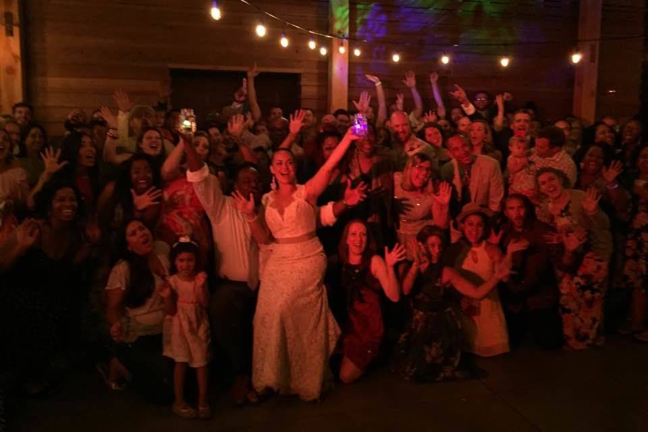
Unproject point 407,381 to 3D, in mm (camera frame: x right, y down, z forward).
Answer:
(625, 1238, 4152)

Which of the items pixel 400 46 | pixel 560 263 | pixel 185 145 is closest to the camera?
pixel 185 145

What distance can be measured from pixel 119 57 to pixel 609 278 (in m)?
6.70

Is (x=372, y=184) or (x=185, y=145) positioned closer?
(x=185, y=145)

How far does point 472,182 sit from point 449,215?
0.60 metres

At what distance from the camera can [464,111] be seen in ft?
25.7

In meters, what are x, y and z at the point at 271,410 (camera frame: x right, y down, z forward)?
(-0.36, 1.31, 3.73)

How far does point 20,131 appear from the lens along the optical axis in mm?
5672

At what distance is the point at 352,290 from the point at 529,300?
1.71 m

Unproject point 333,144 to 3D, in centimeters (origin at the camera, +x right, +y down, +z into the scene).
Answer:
(9, -66, 516)

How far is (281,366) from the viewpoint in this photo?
12.4 feet

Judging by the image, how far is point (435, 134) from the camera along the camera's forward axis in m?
5.87

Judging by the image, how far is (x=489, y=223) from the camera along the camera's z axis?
4.55m

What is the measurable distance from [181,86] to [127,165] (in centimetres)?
409

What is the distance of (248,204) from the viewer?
3744 mm

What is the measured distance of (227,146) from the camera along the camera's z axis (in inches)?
220

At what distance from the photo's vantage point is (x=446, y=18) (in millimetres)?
8969

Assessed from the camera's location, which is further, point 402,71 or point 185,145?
point 402,71

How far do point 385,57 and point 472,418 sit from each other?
6.33 m

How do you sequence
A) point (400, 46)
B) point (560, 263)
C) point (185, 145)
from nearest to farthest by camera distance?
point (185, 145), point (560, 263), point (400, 46)

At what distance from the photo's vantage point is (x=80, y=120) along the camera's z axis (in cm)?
594

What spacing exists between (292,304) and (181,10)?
5609mm
